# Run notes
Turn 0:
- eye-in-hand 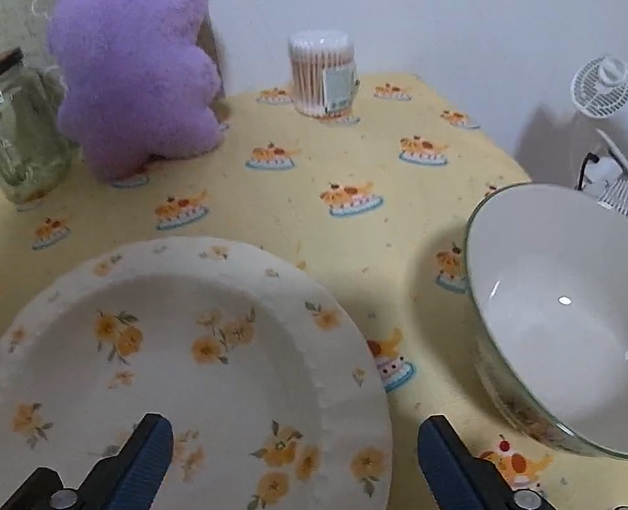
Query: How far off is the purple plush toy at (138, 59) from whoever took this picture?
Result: 236mm
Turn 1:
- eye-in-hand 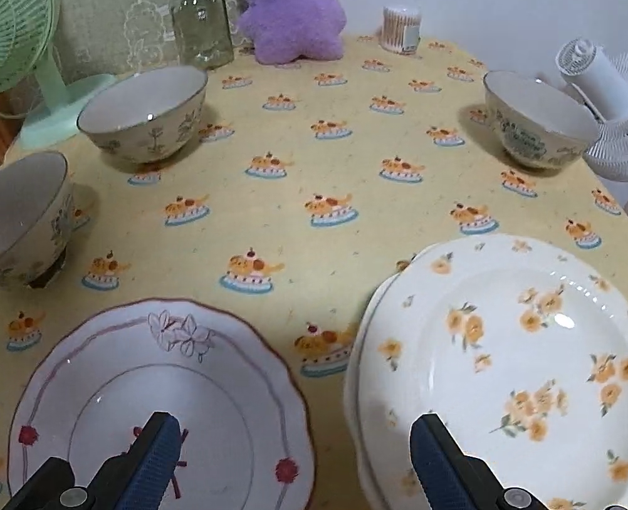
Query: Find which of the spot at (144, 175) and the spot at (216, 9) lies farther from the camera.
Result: The spot at (216, 9)
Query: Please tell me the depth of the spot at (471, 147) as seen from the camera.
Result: 359mm
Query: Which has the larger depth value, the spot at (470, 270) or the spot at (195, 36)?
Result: The spot at (195, 36)
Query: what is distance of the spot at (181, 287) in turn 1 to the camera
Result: 255mm
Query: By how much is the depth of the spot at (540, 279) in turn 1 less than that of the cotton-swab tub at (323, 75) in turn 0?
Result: 87mm
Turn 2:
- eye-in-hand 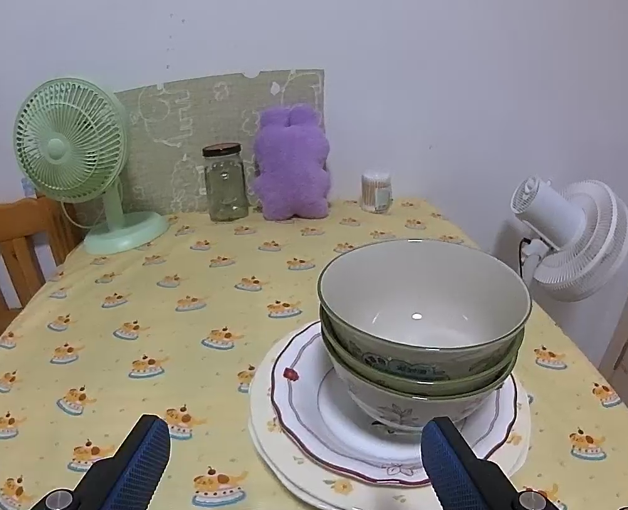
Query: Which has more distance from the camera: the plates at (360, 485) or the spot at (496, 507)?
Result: The plates at (360, 485)
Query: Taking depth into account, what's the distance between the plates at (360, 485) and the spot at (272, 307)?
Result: 269mm
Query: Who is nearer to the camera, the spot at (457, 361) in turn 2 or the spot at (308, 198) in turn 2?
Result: The spot at (457, 361) in turn 2
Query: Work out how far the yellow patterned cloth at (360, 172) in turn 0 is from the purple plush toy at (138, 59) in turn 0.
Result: 183mm
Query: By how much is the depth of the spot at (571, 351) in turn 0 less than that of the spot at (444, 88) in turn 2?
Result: 587mm
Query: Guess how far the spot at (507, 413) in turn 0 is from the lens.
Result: 119mm
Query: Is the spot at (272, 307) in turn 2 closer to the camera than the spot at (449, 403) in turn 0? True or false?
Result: False
